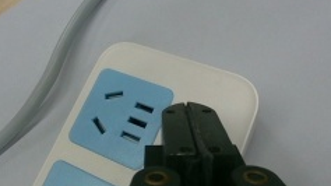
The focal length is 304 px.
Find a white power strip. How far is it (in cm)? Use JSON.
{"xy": [229, 90], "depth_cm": 11.6}
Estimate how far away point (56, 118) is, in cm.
16.2
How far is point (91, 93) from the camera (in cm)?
12.8
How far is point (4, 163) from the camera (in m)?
0.160
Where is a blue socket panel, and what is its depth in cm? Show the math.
Position in the image: (120, 119)
Endpoints: (102, 156), (137, 78)
Size in the image = √((137 - 102)² + (156 - 78)²) = 85 px
Real size ≈ 3.4 cm
Depth = focal length × real size / size in the image = 304 × 3.4 / 85 = 12.2 cm
